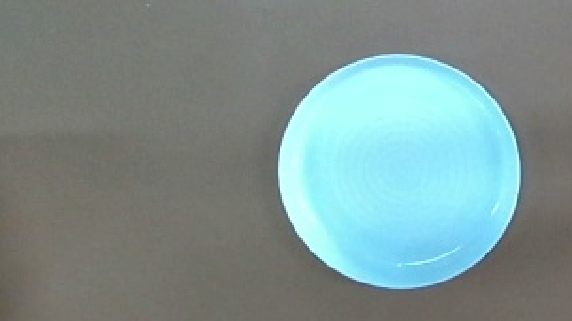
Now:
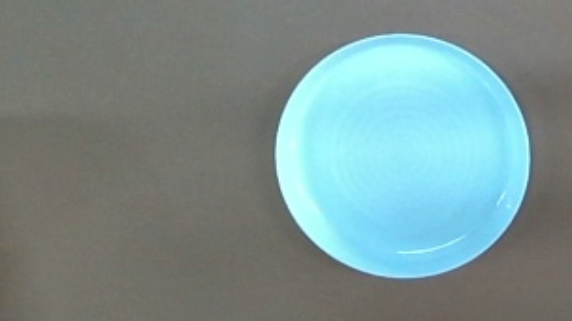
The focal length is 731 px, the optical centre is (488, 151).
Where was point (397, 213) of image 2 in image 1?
[395, 226]
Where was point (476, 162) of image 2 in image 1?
[470, 176]
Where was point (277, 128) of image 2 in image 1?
[280, 145]
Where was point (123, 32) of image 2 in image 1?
[136, 55]
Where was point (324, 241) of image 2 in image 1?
[324, 252]
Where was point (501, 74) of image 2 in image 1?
[492, 92]
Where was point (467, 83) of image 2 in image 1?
[460, 101]
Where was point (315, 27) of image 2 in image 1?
[316, 49]
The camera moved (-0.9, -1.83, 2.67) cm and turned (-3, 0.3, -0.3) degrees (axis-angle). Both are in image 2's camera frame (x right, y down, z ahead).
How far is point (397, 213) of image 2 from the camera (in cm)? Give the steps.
In image 1: (395, 226)
Lens distortion: small
Corrected for the turn = (395, 226) rotated by (3, -0.3, 0.3) degrees = (391, 187)
Disparity in y = 187 - 213 = -26 px
Pixels from centre = 187 - 151 = 36 px
Depth = (focal length * move down - pixels from centre * move ahead) / disparity = (731 * (-1.83) - 36 * 2.67) / (-26) = (-1337.73 - 96.12) / (-26) = -1433.85 / (-26) = 55.1 cm
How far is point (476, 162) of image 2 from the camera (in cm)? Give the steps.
In image 1: (470, 176)
Lens distortion: small
Corrected for the turn = (470, 176) rotated by (3, -0.3, 0.3) degrees = (466, 138)
Disparity in y = 138 - 162 = -24 px
Pixels from centre = 138 - 151 = -13 px
Depth = (focal length * move down - pixels from centre * move ahead) / disparity = (731 * (-1.83) - (-13) * 2.67) / (-24) = (-1337.73 - (-34.71)) / (-24) = -1303.02 / (-24) = 54.3 cm
